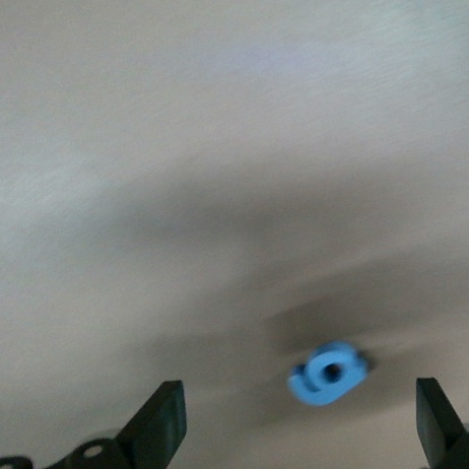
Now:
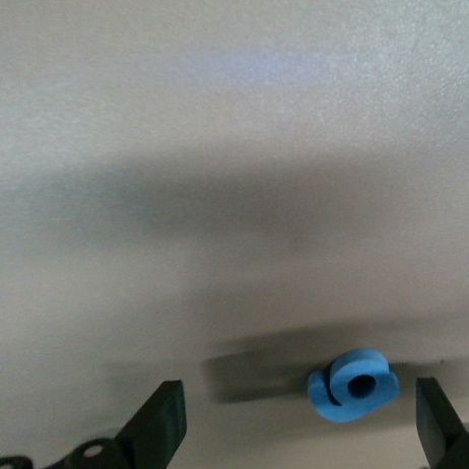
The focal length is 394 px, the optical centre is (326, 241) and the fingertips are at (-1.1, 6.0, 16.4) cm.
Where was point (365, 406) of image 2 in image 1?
[339, 390]
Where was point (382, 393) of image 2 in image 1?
[352, 377]
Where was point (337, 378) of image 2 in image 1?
[311, 368]
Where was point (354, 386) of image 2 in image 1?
[328, 373]
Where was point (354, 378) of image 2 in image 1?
[328, 367]
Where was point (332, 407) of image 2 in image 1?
[309, 393]
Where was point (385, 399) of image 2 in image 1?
[355, 382]
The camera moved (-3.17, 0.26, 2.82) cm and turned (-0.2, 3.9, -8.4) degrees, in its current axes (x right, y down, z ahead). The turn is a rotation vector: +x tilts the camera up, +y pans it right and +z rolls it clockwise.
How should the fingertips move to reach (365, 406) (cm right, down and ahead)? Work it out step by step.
In image 1: (339, 390)
Lens distortion: small
Without the rotation = (339, 390) rotated by (0.2, -3.9, 8.4) degrees = (290, 387)
Parallax in x = 290 − 365 = -75 px
Pixels from centre = 290 − 326 = -36 px
Depth = (focal length × move right − pixels from centre × move ahead) / parallax = (394 × (-3.17) − (-36) × 2.82) / (-75) = (-1248.98 − (-101.52)) / (-75) = -1147.46 / (-75) = 15.3 cm
Right of the camera = (x − centre x) × depth / focal length = (365 − 326) × 15.3 / 394 = 1.5 cm
Down from the camera = (y − centre y) × depth / focal length = (406 − 241) × 15.3 / 394 = 6.4 cm
From the fingertips = (right, down, depth) − fingertips = (1.5, 6.4, 15.3) − (-1.1, 6.0, 16.4) = (2.6, 0.4, -1.1) cm
Would the fingertips close on that exact spot? maybe
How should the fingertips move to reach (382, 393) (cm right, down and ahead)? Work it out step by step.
In image 1: (352, 377)
Lens distortion: small
Without the rotation = (352, 377) rotated by (0.2, -3.9, 8.4) degrees = (305, 376)
Parallax in x = 305 − 382 = -77 px
Pixels from centre = 305 − 326 = -21 px
Depth = (focal length × move right − pixels from centre × move ahead) / parallax = (394 × (-3.17) − (-21) × 2.82) / (-77) = (-1248.98 − (-59.22)) / (-77) = -1189.76 / (-77) = 15.5 cm
Right of the camera = (x − centre x) × depth / focal length = (382 − 326) × 15.5 / 394 = 2.2 cm
Down from the camera = (y − centre y) × depth / focal length = (393 − 241) × 15.5 / 394 = 6.0 cm
From the fingertips = (right, down, depth) − fingertips = (2.2, 6.0, 15.5) − (-1.1, 6.0, 16.4) = (3.3, 0.0, -0.9) cm
Would the fingertips close on that exact spot? maybe
